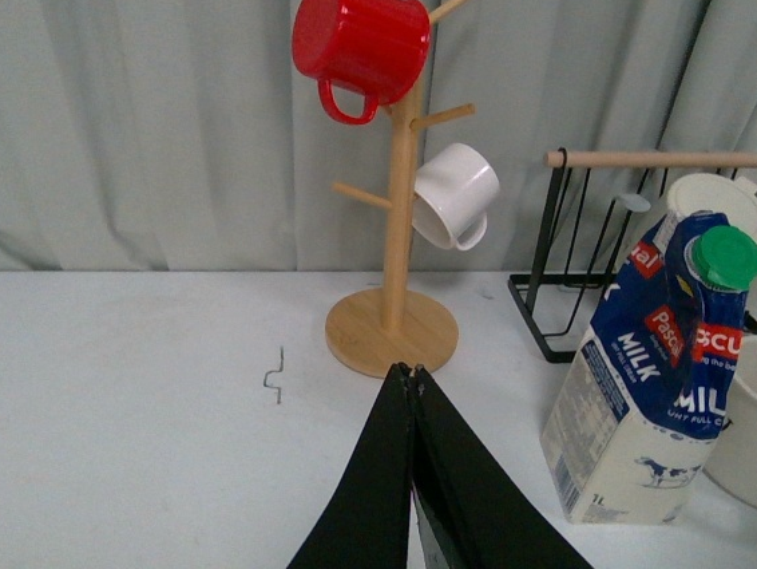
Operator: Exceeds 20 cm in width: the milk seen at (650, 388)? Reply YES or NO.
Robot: NO
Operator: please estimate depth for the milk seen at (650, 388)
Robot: 286 mm, roughly.
